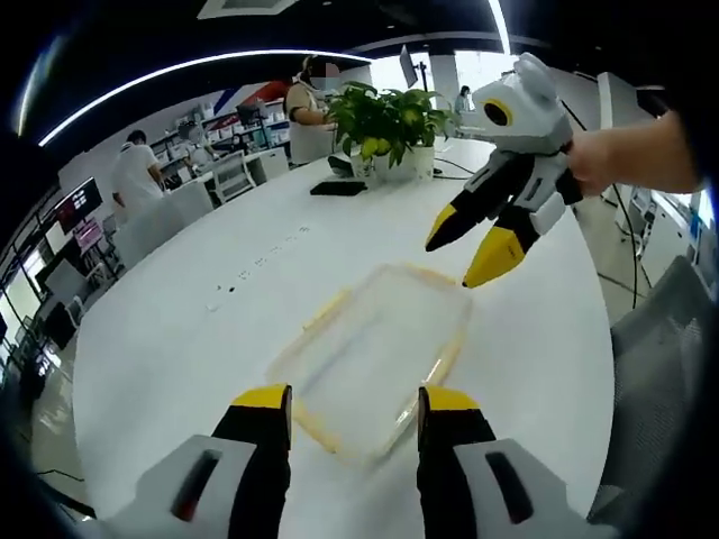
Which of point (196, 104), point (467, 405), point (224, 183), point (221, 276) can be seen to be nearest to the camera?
point (467, 405)

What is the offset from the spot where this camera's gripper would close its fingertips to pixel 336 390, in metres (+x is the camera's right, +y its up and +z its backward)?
(-0.018, -0.061, -0.093)

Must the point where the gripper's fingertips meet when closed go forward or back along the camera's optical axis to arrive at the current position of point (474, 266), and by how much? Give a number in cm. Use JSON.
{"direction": "forward", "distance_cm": 2.3}

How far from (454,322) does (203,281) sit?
0.451 m

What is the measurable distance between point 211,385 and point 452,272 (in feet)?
1.181

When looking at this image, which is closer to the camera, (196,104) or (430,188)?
(430,188)

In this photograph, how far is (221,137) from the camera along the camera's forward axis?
13.350ft

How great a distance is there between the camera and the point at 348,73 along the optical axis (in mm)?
4119

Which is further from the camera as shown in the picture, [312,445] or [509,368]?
[509,368]

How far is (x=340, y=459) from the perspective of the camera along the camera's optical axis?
0.161m

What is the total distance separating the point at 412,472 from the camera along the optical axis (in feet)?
0.471

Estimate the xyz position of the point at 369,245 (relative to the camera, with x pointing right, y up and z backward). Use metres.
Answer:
(0.021, 0.057, -0.414)

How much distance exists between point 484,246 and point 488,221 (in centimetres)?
35.4

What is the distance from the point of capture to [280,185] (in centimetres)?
85.6

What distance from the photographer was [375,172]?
686 mm

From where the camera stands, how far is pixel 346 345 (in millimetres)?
260

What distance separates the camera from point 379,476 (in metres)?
0.145

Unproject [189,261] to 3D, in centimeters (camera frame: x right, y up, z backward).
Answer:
(-42.6, 4.3, -49.5)

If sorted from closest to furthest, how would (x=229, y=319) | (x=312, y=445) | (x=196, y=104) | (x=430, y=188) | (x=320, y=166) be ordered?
1. (x=312, y=445)
2. (x=229, y=319)
3. (x=430, y=188)
4. (x=320, y=166)
5. (x=196, y=104)

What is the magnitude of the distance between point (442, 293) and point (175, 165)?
5.950m

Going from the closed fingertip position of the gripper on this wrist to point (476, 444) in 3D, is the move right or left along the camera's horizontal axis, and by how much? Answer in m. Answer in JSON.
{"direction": "right", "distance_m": 0.041}

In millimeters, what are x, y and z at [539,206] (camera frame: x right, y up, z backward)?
(124, 49, -120)

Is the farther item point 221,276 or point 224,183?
point 224,183

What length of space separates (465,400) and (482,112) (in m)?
0.208

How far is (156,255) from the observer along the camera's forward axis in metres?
0.595

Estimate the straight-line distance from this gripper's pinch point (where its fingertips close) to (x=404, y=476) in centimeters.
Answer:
12.2

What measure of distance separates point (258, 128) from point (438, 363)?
5.211 m
